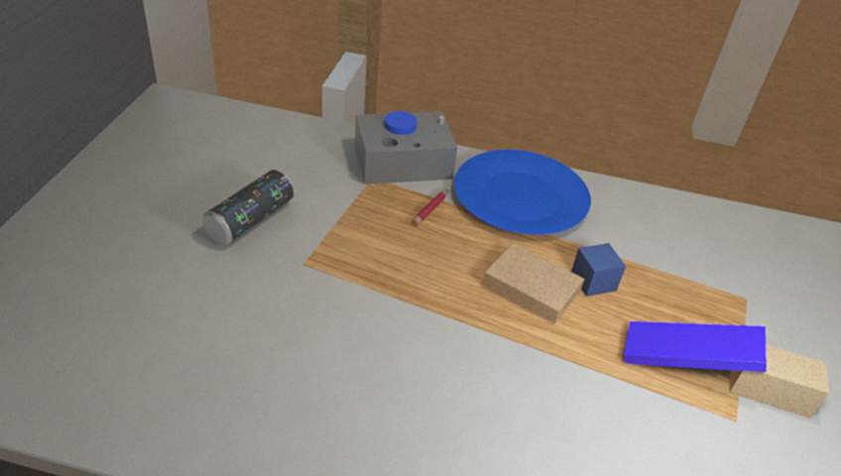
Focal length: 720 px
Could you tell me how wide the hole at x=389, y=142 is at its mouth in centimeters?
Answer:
2.6cm.
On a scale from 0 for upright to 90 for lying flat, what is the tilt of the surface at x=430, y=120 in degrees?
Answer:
90 degrees.
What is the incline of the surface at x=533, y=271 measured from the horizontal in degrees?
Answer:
0 degrees.
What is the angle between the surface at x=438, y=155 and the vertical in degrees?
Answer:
0 degrees.
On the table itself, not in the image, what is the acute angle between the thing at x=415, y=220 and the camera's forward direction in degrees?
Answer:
27 degrees.
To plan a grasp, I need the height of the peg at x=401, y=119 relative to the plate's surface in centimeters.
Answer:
1.2cm.
